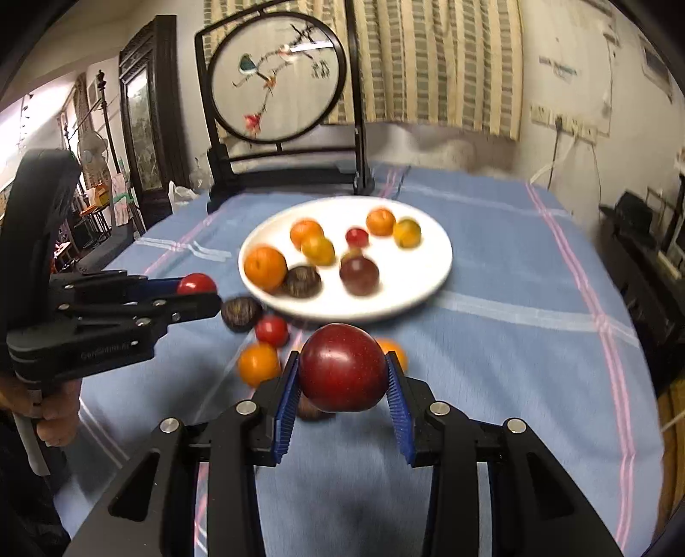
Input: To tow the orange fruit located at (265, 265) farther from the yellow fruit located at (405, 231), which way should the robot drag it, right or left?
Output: Left.
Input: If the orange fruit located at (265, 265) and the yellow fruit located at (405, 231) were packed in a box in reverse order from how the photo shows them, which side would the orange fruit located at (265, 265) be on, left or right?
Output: Right.
